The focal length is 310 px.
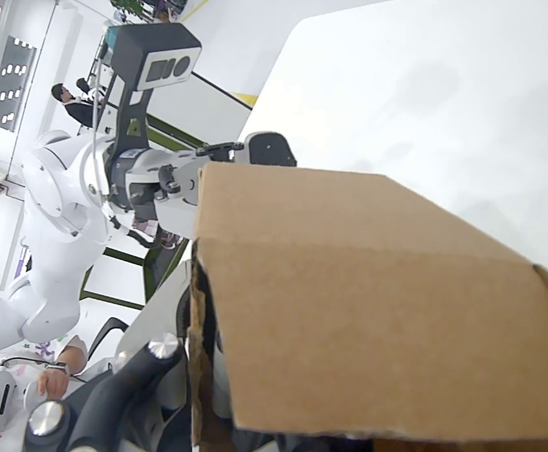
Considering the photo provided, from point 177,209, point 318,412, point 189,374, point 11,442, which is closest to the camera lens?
point 318,412

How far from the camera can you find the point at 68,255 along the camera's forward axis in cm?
35.6

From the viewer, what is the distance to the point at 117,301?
1.008 m

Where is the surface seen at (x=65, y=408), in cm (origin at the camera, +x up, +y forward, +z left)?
(-4.2, 5.8, 4.7)

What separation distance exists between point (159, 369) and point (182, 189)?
190 millimetres

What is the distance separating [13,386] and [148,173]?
802 mm

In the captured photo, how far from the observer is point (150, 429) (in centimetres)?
6.6

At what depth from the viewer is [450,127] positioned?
11.75 inches

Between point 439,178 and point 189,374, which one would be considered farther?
point 439,178

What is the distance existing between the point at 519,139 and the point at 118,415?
0.997 ft

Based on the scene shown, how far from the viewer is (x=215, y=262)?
0.066m

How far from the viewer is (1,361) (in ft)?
2.116

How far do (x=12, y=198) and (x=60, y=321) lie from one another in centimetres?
598.0

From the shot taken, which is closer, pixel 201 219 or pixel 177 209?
pixel 201 219

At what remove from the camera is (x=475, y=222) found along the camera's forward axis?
0.256 metres

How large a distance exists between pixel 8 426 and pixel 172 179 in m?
0.803

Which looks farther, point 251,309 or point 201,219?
point 201,219

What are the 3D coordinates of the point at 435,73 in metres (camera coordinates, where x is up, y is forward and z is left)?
(0.145, 0.327, -0.151)

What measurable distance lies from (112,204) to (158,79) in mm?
115

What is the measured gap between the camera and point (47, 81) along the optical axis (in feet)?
16.156

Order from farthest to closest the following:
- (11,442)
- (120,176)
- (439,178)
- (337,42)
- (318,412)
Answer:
(11,442) > (337,42) > (439,178) > (120,176) > (318,412)

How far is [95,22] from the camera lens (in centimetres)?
499.0

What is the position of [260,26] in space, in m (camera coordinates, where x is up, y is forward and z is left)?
(1.294, 2.074, 0.093)
